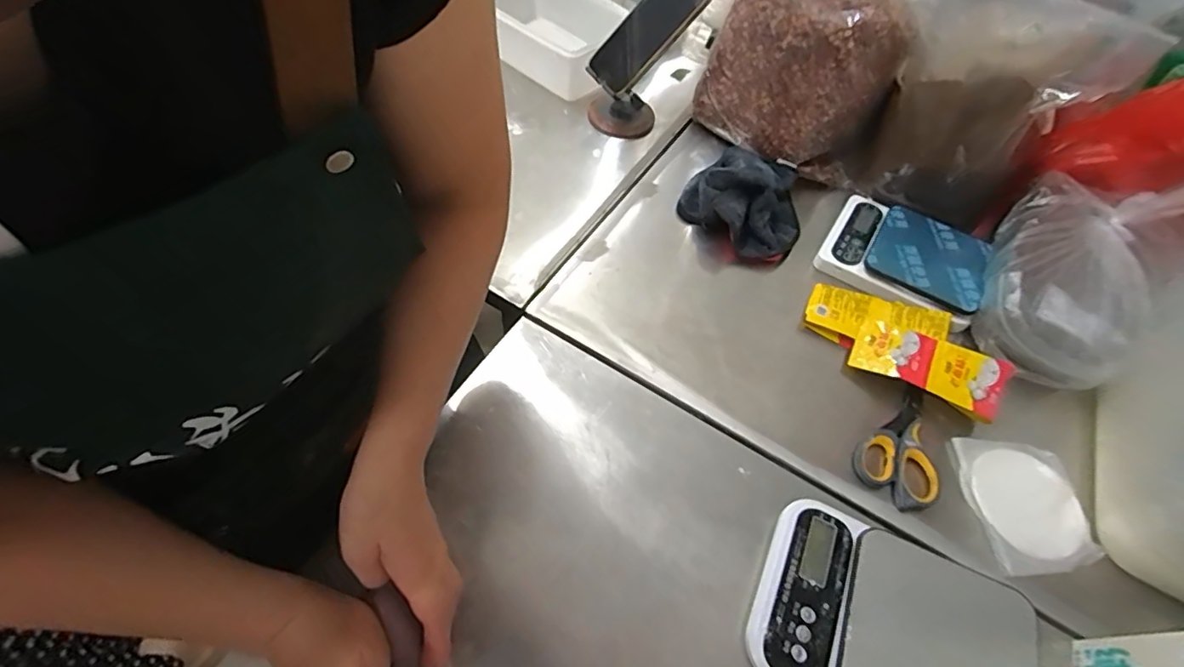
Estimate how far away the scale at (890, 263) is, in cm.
62.3
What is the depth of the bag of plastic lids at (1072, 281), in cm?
55.8
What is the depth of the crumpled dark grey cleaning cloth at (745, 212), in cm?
65.1
